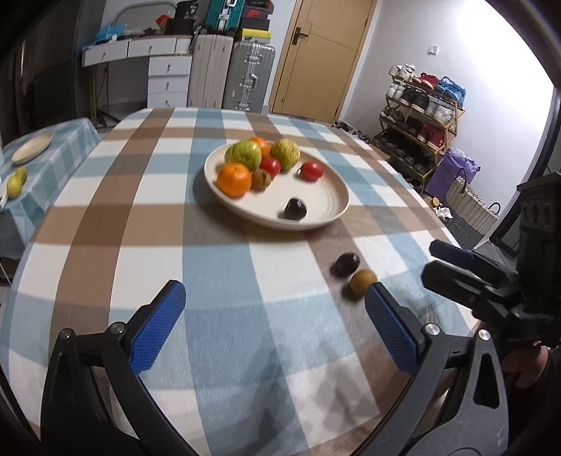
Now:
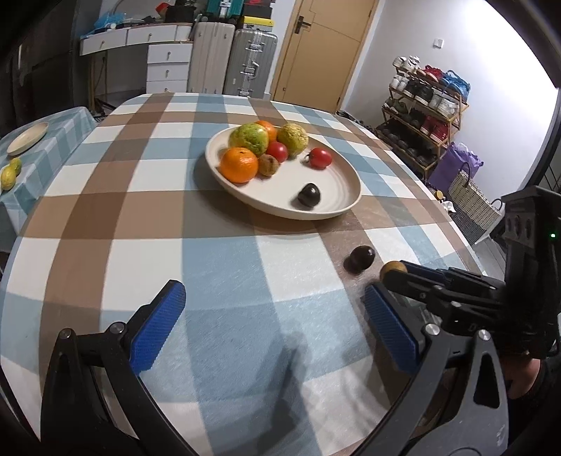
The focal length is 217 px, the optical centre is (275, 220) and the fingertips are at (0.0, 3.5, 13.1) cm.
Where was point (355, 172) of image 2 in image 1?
[344, 184]
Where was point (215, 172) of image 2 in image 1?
[212, 187]
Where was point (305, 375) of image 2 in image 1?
[294, 368]
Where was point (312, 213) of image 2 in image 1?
[301, 224]
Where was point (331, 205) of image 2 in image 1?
[320, 215]
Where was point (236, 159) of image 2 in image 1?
[231, 175]
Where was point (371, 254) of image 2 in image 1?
[355, 261]
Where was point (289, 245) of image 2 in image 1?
[279, 253]
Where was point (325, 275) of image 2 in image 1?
[312, 279]
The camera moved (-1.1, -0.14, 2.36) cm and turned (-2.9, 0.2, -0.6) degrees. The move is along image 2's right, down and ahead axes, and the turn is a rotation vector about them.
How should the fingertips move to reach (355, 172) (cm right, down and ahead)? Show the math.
In image 1: (344, 184)
Lens distortion: too large to triangulate
Depth by eye ~ 32.0 cm
Right of the camera ~ 12.7 cm
Down from the camera ~ -7.5 cm
From the fingertips = (right, down, depth) - fingertips = (12.7, -7.5, 32.0) - (0.0, 3.5, 13.1) = (12.7, -11.0, 18.9) cm
Between the fingers? no
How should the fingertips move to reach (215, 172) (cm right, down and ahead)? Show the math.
In image 1: (212, 187)
Lens distortion: small
With the camera's turn undone = (212, 187) rotated by (2.9, -0.2, 0.6) degrees = (211, 175)
Shift in x = 211 - 215 = -4 px, too small to triangulate
Depth by eye ~ 23.2 cm
Right of the camera ~ -6.7 cm
Down from the camera ~ -5.3 cm
From the fingertips = (right, down, depth) - fingertips = (-6.7, -5.3, 23.2) - (0.0, 3.5, 13.1) = (-6.7, -8.8, 10.1) cm
Between the fingers? no
